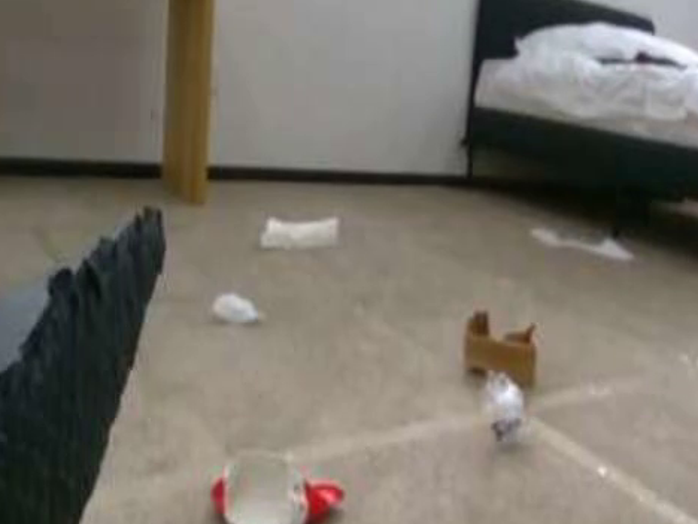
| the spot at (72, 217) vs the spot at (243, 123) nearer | the spot at (72, 217) |
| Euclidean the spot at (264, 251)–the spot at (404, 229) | 0.7 m |
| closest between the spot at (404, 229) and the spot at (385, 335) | the spot at (385, 335) |
